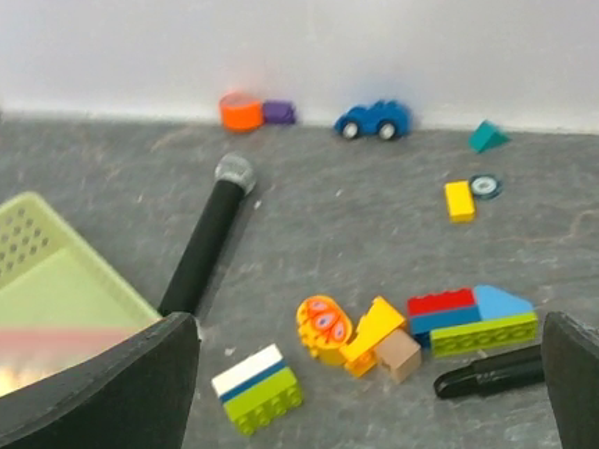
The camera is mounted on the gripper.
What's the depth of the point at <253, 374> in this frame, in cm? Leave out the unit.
53.4
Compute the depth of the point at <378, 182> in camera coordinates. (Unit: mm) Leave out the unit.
716
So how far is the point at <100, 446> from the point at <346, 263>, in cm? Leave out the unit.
54.8
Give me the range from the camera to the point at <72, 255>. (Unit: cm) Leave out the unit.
72.7
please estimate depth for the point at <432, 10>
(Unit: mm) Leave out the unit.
688
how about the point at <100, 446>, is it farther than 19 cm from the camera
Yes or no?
No.
